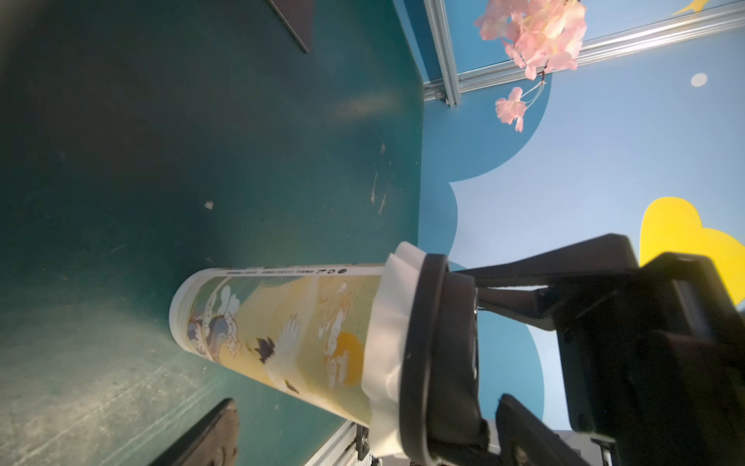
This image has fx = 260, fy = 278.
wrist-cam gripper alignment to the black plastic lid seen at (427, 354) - Right 2.0 centimetres, up 1.7 centimetres
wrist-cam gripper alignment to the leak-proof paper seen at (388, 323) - Right 0.7 centimetres, up 2.1 centimetres
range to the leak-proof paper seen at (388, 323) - 9.4 centimetres
